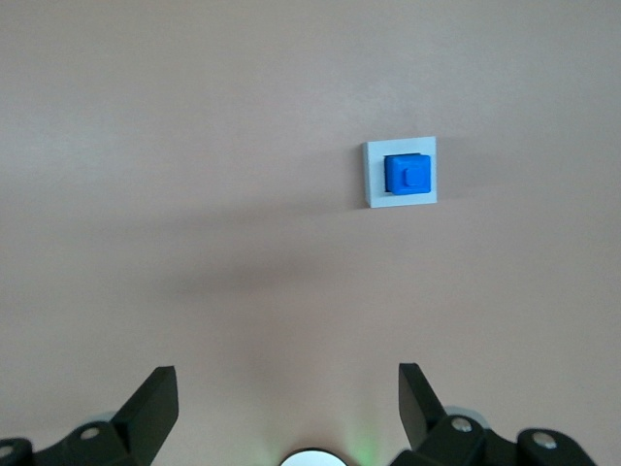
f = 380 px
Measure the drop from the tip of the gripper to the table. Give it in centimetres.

46 cm

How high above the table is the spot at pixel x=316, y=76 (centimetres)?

0 cm

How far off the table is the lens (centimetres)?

60 cm

